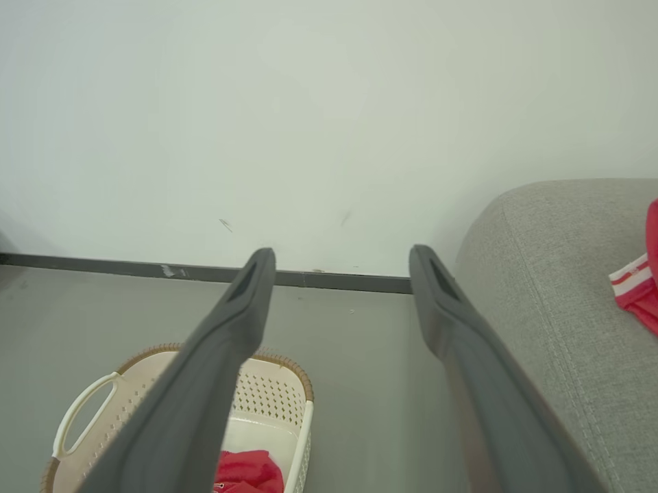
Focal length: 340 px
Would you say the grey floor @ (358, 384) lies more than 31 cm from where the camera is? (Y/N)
Y
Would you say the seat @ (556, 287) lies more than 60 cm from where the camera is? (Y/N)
N
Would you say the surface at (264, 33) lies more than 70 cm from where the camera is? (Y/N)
N
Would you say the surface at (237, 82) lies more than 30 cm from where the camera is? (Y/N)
Y
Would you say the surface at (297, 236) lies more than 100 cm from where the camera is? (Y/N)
N
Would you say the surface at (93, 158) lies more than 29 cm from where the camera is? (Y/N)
Y
